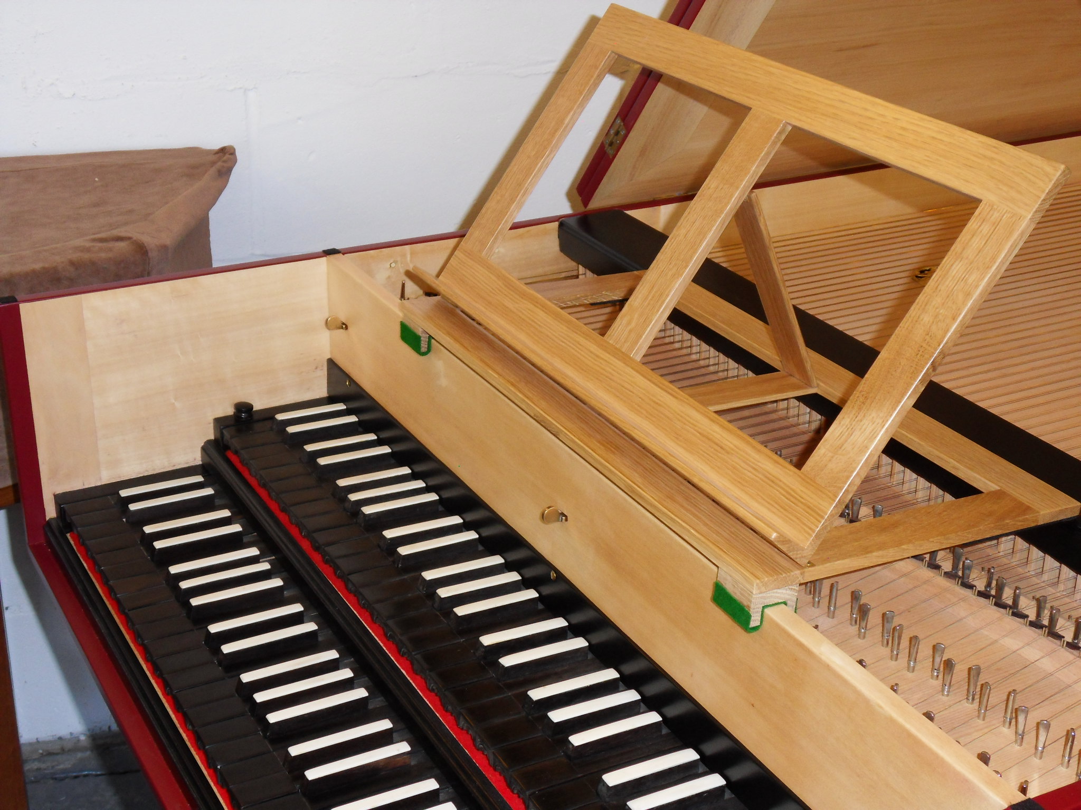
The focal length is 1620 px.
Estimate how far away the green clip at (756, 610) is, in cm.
91.3
